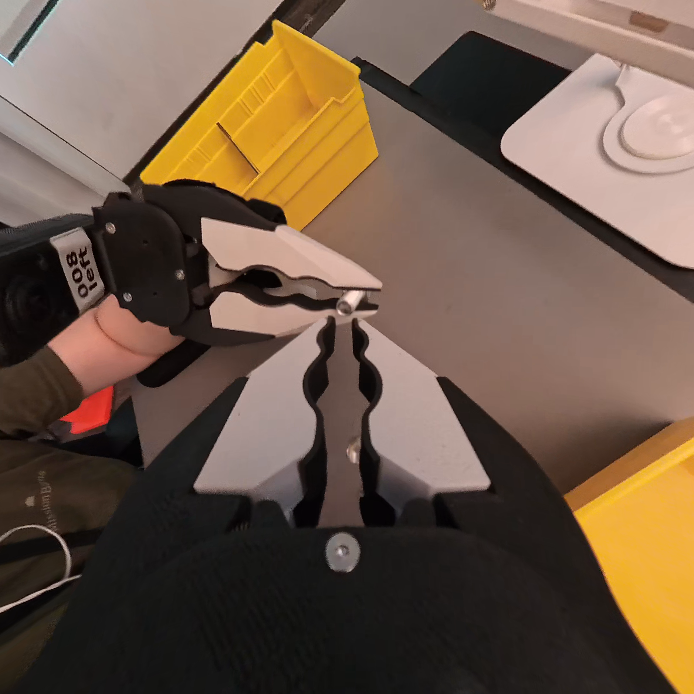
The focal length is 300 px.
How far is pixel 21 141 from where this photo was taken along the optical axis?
5.347ft

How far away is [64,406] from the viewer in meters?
0.353

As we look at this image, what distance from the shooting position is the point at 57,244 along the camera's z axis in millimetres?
139

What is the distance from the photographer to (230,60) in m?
2.095

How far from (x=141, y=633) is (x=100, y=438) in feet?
2.512

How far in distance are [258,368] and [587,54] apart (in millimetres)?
461

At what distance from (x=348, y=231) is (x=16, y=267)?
312 mm

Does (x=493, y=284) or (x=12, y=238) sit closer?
(x=12, y=238)

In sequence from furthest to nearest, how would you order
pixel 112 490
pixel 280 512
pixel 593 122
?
pixel 112 490
pixel 593 122
pixel 280 512

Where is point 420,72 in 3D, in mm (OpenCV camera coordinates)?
(98, -365, 393)

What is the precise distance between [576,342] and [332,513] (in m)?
0.267

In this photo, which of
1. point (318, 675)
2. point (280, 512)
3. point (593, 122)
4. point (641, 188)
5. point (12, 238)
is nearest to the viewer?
point (318, 675)

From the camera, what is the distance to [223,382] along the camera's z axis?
0.399 meters

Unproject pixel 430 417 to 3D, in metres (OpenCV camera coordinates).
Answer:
(0.023, 0.019, 0.081)

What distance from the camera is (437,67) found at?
15.05 inches

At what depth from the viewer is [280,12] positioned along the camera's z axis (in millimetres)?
2056

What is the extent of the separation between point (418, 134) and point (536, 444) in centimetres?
37.1

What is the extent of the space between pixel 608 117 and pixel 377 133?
0.247 metres

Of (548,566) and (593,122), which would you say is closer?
(548,566)

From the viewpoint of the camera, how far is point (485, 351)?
0.273m

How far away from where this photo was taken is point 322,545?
51 mm

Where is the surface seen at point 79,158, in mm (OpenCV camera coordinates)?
(-1807, -1277, 2007)
